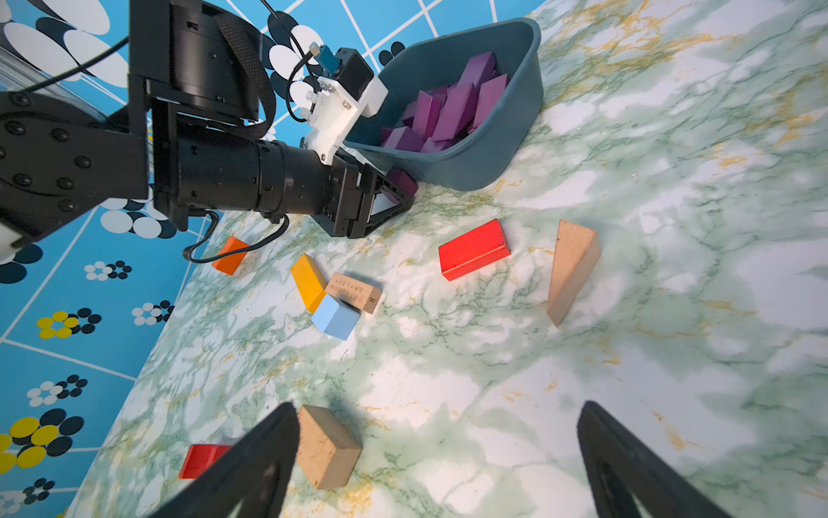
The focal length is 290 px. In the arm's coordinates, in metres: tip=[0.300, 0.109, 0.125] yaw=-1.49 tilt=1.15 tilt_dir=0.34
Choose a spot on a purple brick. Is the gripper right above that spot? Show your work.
Purple brick: at (401, 179)
Going straight down, the gripper lands at: (525, 445)
Offset right in the picture ≈ -0.088 m
Offset up in the picture ≈ 0.241 m
Picture right, in the arm's axes = (cos(yaw), sin(yaw)) = (cos(-1.49), sin(-1.49)) = (0.081, -0.997)
Picture up, in the arm's axes = (-sin(yaw), cos(yaw)) = (0.997, 0.081)
Move = offset right * picture right + offset up * picture up = -0.088 * (0.081, -0.997) + 0.241 * (0.997, 0.081) = (0.233, 0.107) m
New position = tip + move = (0.300, 0.109) + (0.233, 0.107) = (0.533, 0.216) m
Distance to move = sqrt(0.233^2 + 0.107^2) = 0.256 m
Lined up (within 0.02 m)? 0.256 >= 0.02, so no
